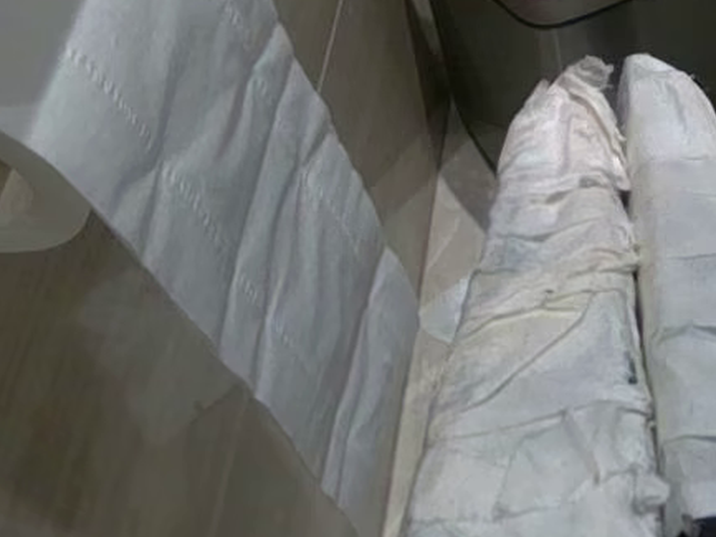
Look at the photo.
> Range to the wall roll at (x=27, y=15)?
Roughly 23 cm.
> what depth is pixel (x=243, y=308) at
Roughly 32 cm.
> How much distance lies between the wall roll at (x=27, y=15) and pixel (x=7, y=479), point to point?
Roughly 20 cm.
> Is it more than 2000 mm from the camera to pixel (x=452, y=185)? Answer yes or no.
No.
